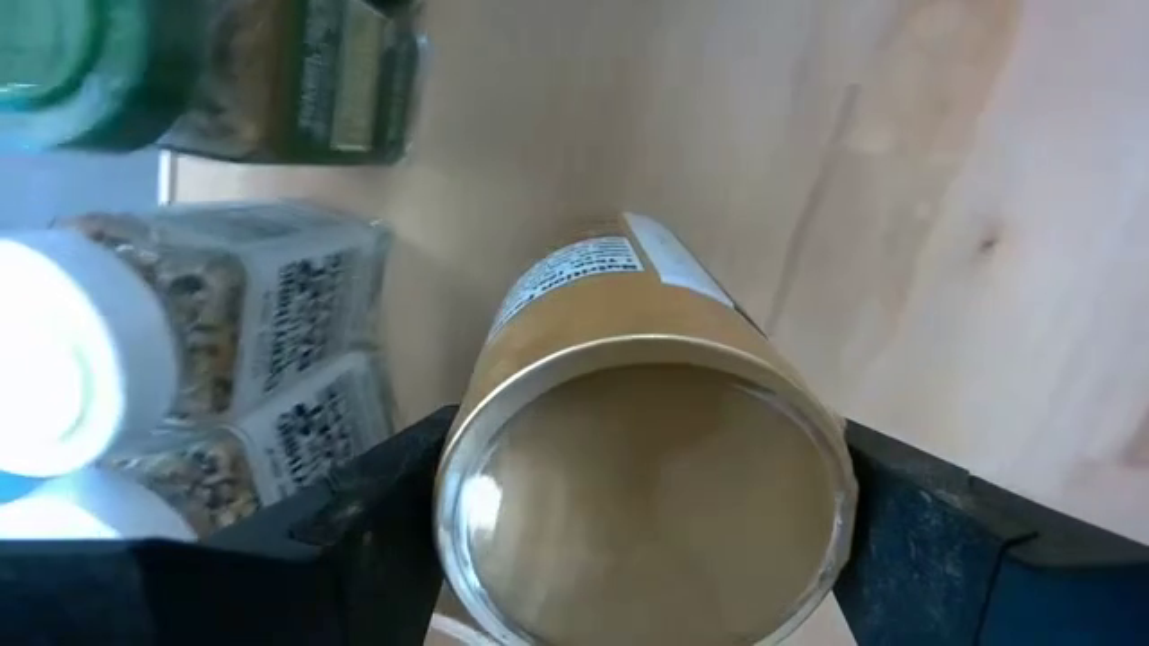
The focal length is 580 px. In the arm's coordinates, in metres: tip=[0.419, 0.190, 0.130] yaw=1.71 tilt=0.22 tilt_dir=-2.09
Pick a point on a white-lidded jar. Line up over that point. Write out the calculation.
White-lidded jar: at (52, 375)
Where the gripper would land: (632, 429)
Gap right in the image ~ -0.092 m
Gap up in the image ~ 0.015 m
Image right, in the arm's axes = (cos(yaw), sin(yaw)) = (cos(1.71), sin(1.71)) = (-0.139, 0.990)
Image up, in the arm's axes = (-sin(yaw), cos(yaw)) = (-0.990, -0.139)
Move = gap right * image right + gap up * image up = -0.092 * (-0.139, 0.990) + 0.015 * (-0.990, -0.139) = (-0.002, -0.093) m
Goal = tip + move = (0.419, 0.190) + (-0.002, -0.093) = (0.417, 0.097) m
Distance to move = sqrt((-0.002)**2 + (-0.093)**2) = 0.093 m
Lined up to begin with (within 0.02 m)? 0.093 >= 0.02, so no
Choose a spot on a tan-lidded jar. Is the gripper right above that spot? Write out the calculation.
Tan-lidded jar: at (641, 483)
Where the gripper would land: (632, 429)
Gap right in the image ~ 0.005 m
Gap up in the image ~ 0.004 m
Image right, in the arm's axes = (cos(yaw), sin(yaw)) = (cos(1.71), sin(1.71)) = (-0.139, 0.990)
Image up, in the arm's axes = (-sin(yaw), cos(yaw)) = (-0.990, -0.139)
Move = gap right * image right + gap up * image up = 0.005 * (-0.139, 0.990) + 0.004 * (-0.990, -0.139) = (-0.005, 0.004) m
Goal = tip + move = (0.419, 0.190) + (-0.005, 0.004) = (0.414, 0.194) m
Distance to move = sqrt((-0.005)**2 + 0.004**2) = 0.006 m
Lined up (within 0.02 m)? 0.006 < 0.02, so yes
